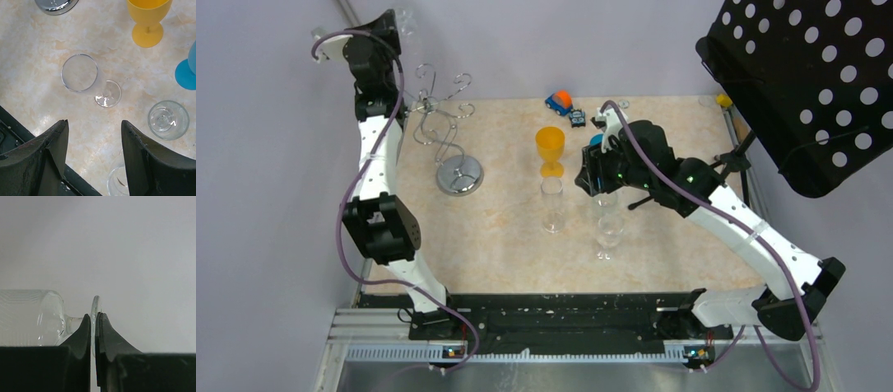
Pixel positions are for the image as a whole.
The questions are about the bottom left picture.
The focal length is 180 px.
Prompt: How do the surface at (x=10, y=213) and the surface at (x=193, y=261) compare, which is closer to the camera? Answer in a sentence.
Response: The closer one is the surface at (x=10, y=213).

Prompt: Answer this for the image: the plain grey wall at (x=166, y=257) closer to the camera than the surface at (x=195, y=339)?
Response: yes

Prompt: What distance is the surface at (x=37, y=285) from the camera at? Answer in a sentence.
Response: It's about 14.0 inches away.

